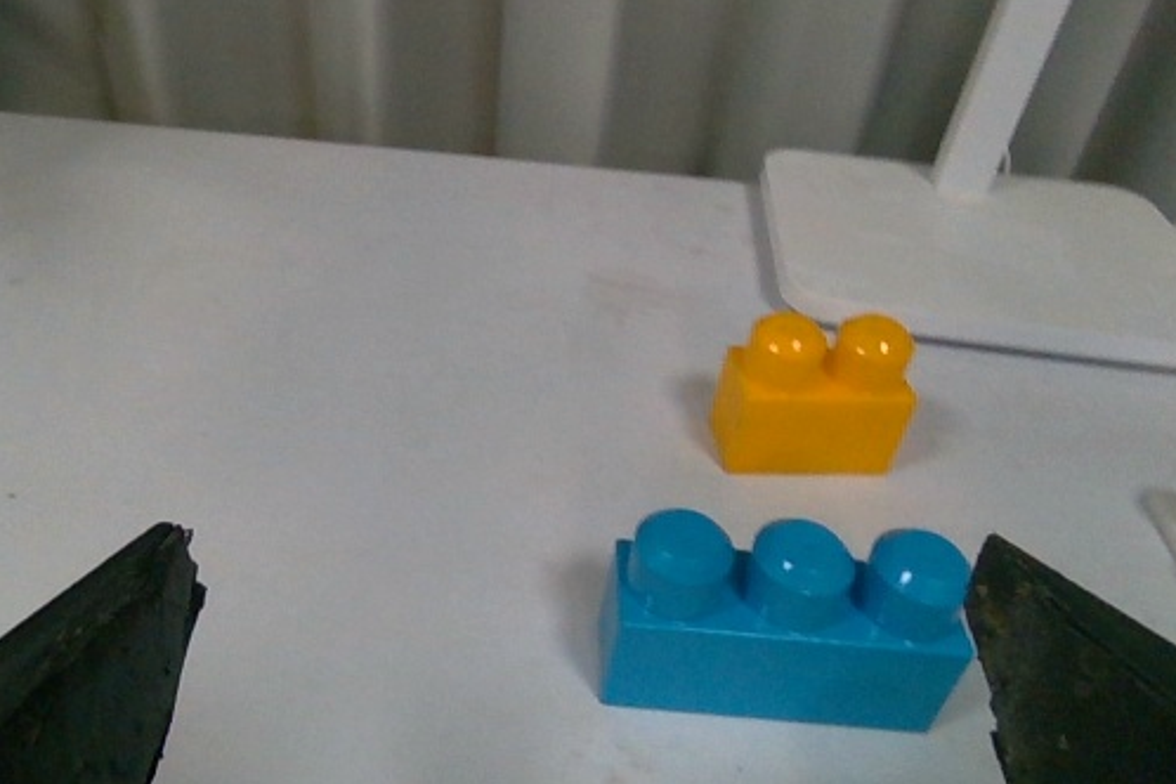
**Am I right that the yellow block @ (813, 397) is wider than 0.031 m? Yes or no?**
Yes.

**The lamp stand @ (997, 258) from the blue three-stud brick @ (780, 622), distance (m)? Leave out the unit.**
0.315

